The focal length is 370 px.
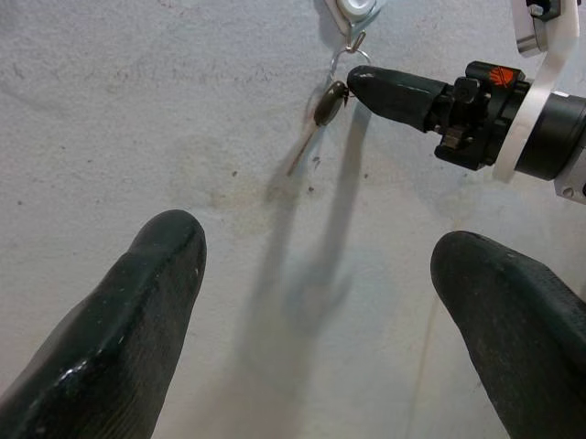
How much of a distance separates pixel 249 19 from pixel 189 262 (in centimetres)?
20.0

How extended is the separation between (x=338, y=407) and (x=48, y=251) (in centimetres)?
35.9

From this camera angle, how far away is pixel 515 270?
0.074 meters

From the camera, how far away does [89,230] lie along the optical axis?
249 mm

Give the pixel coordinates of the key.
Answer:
(326,103)

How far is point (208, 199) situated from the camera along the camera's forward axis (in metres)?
0.273

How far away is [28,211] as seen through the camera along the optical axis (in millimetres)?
230

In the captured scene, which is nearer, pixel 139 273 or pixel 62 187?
pixel 139 273

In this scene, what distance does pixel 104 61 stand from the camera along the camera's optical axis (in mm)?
211

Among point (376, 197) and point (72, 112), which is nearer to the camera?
point (72, 112)

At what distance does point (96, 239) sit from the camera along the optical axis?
0.253m

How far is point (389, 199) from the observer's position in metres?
0.340

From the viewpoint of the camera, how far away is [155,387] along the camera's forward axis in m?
0.070

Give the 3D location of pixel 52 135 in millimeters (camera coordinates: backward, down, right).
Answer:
(-217, -51, -146)

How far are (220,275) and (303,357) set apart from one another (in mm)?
143

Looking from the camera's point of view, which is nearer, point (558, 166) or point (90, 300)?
point (90, 300)

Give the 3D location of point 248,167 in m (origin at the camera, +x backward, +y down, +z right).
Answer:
(-0.274, -0.040, -0.037)

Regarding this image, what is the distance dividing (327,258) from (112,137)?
20.1 cm
